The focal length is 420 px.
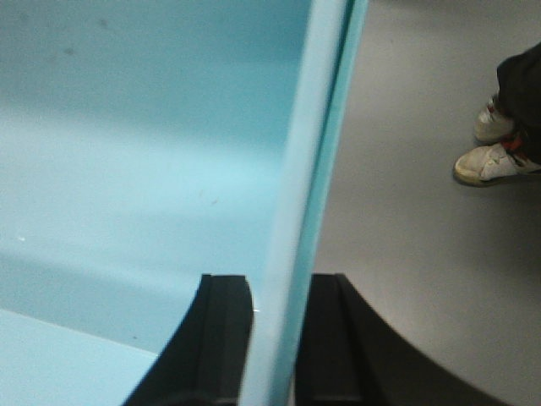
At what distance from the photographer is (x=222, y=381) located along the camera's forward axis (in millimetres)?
72

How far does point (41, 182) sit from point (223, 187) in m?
0.098

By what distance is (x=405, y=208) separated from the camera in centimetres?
103.5

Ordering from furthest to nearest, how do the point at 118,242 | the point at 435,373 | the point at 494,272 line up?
the point at 494,272, the point at 118,242, the point at 435,373

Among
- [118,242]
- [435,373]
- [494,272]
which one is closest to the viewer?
[435,373]

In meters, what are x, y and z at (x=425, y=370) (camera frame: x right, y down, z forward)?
(0.026, 0.030, 0.071)

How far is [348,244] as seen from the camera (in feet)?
3.346

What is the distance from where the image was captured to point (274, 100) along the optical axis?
0.754ft

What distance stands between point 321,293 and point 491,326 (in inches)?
41.38

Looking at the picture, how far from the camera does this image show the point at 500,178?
49.69 inches

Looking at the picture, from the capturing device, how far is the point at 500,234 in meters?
1.157

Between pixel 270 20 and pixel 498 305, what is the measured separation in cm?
116.3

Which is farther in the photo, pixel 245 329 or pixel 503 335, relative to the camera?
pixel 503 335

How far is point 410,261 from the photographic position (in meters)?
1.126

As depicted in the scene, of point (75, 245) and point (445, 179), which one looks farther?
point (445, 179)

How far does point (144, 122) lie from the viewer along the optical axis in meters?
0.222

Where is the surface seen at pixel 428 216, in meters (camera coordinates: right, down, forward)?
(0.410, 0.071, 1.087)

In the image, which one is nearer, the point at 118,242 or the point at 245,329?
the point at 245,329

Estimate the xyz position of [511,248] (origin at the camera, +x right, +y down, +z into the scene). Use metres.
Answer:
(0.677, 0.165, 1.181)

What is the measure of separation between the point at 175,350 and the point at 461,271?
1.054 metres

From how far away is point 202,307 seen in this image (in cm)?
9.2

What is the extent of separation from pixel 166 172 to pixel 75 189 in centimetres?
4.9

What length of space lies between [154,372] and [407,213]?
1.026 metres
